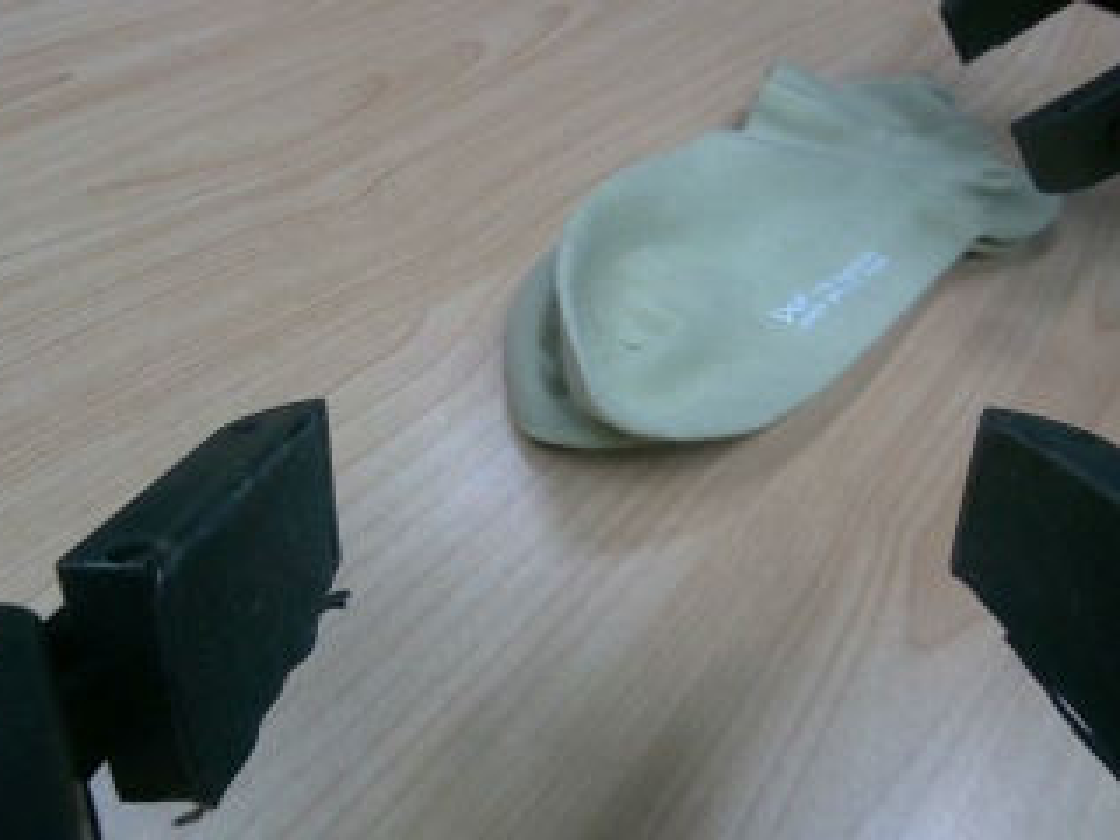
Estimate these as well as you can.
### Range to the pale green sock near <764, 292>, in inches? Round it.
Close to 8 in.

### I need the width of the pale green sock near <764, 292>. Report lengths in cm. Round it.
7 cm, roughly.

